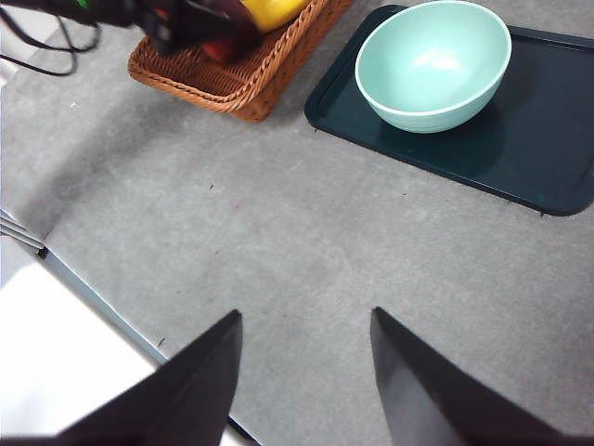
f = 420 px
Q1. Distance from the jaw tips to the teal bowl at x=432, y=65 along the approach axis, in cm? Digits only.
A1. 31

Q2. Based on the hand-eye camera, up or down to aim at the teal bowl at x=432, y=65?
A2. up

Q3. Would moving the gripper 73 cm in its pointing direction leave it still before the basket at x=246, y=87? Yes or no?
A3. No

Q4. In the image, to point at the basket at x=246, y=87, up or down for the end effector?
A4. up

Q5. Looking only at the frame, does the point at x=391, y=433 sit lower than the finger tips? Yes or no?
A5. Yes

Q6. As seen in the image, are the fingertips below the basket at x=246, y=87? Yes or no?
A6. Yes

